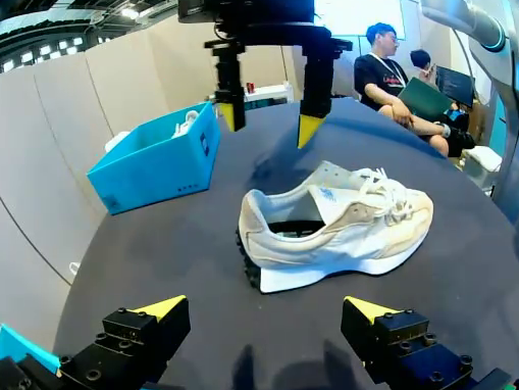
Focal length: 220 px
Approaching the shoebox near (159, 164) to sweep it over to the shoe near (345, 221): come at it from the right or left, in camera terms?
A) right B) left
-> B)
So that the arms' paths don't cross, which object should the right-hand arm in the image handle, the shoebox or the shoe?
A) the shoebox B) the shoe
-> B)
Which would a tape measure from the camera show a smaller reading for, the shoebox or the shoe?
A) the shoebox B) the shoe
-> B)
